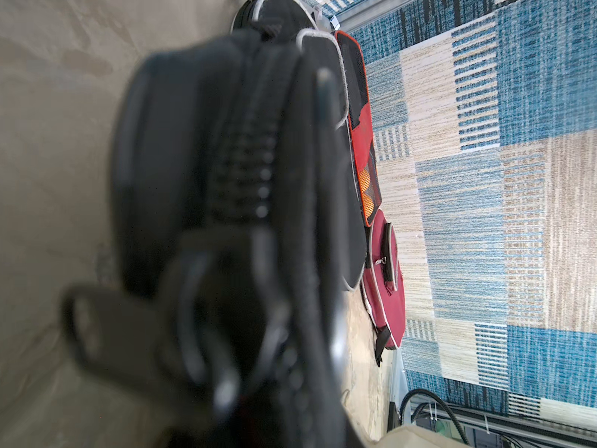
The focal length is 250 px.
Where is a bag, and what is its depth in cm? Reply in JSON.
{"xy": [383, 280], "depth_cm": 44.0}
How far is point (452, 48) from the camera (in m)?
0.462
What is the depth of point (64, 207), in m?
0.089
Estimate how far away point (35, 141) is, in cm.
8.4
